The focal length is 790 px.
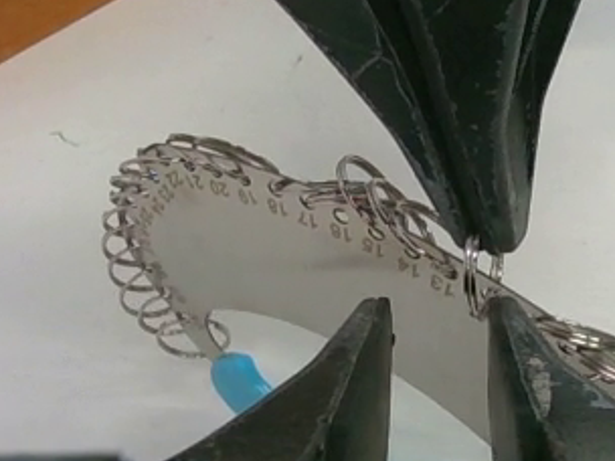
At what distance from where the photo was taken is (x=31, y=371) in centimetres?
30.9

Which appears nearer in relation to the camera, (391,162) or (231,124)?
(391,162)

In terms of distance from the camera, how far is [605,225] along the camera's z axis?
290mm

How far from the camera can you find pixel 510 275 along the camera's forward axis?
28.7 centimetres

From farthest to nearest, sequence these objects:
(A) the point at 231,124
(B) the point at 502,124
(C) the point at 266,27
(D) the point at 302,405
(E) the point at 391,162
1. (C) the point at 266,27
2. (A) the point at 231,124
3. (E) the point at 391,162
4. (B) the point at 502,124
5. (D) the point at 302,405

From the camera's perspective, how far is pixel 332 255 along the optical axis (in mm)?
187

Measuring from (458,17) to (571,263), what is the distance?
207mm

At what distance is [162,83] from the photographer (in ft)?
1.267

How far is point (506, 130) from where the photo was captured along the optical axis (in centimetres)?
12.0

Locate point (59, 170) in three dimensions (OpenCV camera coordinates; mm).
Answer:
(-105, -26, 366)

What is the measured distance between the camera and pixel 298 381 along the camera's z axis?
0.340 ft

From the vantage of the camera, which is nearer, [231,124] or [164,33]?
[231,124]

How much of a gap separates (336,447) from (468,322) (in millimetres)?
92

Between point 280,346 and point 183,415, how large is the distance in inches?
1.57

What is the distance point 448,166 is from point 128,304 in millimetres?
211

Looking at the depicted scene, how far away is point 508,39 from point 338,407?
5.1 centimetres

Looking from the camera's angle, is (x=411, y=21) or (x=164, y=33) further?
(x=164, y=33)

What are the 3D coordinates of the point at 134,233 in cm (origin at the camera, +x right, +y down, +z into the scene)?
(-4.9, 0.1, 24.2)

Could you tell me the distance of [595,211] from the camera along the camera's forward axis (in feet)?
0.965

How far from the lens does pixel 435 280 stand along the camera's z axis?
0.550 feet

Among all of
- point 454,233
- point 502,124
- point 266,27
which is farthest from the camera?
point 266,27

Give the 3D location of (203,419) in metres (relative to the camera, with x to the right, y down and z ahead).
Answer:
(-0.034, 0.065, 0.282)

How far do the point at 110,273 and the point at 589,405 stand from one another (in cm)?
26.2
